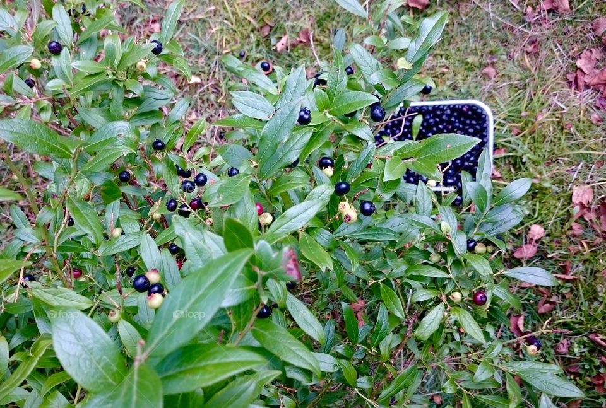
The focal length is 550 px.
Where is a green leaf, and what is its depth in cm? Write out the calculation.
Location: (194, 303)
Endpoints: (149, 352), (242, 250)
Size in the image = √((242 − 149)² + (352 − 250)²) = 138 px
Real size ≈ 7.5 cm
Distance from the camera = focal length × real size / size in the image = 550 × 7.5 / 138 = 29.9 cm
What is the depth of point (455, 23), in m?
0.873
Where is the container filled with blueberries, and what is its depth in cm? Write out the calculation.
Location: (439, 125)
Endpoints: (385, 126), (492, 141)
Size in the image = √((492 − 385)² + (141 − 126)²) = 108 px
Real size ≈ 15.3 cm
Distance from the camera = focal length × real size / size in the image = 550 × 15.3 / 108 = 77.9 cm
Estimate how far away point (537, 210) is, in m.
0.789
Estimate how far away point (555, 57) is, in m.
0.852
